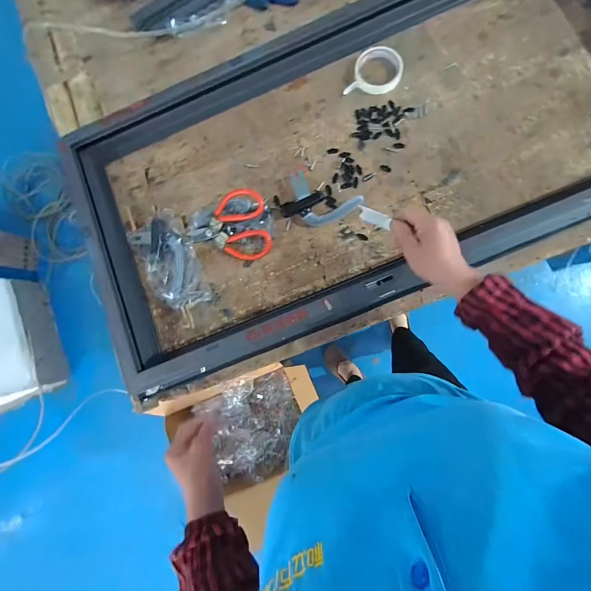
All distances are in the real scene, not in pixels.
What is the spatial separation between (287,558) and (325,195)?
0.517 metres

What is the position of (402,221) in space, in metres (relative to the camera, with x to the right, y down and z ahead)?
(0.154, -0.109, 0.424)

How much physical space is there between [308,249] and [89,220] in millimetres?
423

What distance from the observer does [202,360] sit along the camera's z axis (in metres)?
0.565

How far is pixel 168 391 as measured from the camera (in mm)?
614

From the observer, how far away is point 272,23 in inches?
23.87

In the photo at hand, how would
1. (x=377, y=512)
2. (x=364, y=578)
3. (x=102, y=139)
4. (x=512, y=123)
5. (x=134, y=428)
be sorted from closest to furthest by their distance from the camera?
(x=364, y=578) < (x=377, y=512) < (x=512, y=123) < (x=102, y=139) < (x=134, y=428)

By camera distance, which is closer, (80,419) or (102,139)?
(102,139)

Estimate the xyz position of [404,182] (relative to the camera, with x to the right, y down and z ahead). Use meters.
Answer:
(0.212, -0.223, 0.568)

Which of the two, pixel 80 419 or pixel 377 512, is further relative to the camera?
pixel 80 419

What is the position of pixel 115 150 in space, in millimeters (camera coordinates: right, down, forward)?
(-385, -314, 630)

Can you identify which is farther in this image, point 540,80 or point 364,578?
point 540,80

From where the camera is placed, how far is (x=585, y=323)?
4.307ft

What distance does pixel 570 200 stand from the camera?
0.466 m

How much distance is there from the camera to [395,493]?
237 mm

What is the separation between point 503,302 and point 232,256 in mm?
454

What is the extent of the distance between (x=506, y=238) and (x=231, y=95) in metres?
0.623

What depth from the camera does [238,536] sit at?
413 millimetres

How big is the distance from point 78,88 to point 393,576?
0.966 meters

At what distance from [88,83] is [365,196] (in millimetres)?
679

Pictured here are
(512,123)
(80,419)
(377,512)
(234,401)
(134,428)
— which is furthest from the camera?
(134,428)

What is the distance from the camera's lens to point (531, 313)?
34.3 centimetres

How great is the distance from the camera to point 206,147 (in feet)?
2.053
